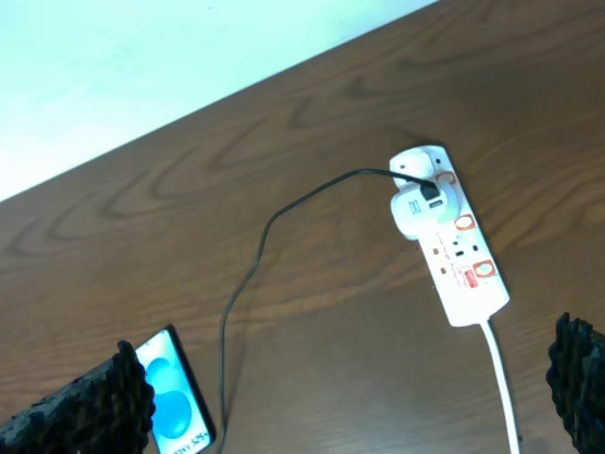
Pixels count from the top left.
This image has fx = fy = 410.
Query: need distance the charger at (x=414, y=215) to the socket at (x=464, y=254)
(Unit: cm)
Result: about 6.9cm
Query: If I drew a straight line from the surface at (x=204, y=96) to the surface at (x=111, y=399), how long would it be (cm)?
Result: about 60.2cm
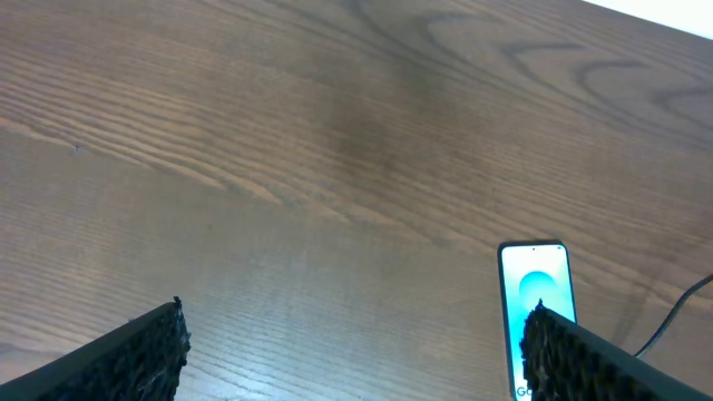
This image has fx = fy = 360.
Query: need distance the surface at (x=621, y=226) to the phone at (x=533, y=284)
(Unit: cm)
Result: about 13.3cm
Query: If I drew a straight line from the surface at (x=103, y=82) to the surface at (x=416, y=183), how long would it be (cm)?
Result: about 34.7cm
